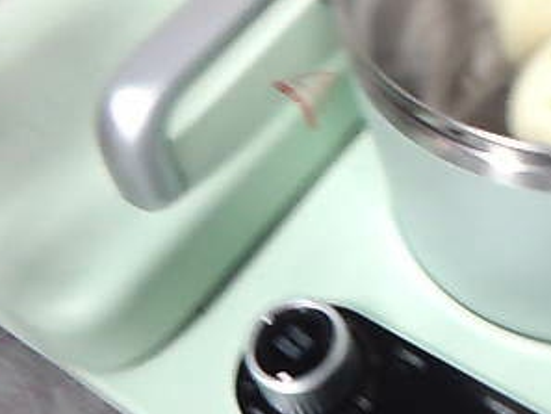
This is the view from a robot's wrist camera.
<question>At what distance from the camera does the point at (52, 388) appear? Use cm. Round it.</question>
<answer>36 centimetres</answer>
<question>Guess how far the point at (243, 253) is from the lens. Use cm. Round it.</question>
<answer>31 centimetres</answer>
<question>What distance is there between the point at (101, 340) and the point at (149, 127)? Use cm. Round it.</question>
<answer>7 centimetres</answer>
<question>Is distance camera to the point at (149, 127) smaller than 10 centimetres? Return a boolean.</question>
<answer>false</answer>
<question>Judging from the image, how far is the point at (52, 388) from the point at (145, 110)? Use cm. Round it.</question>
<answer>15 centimetres</answer>
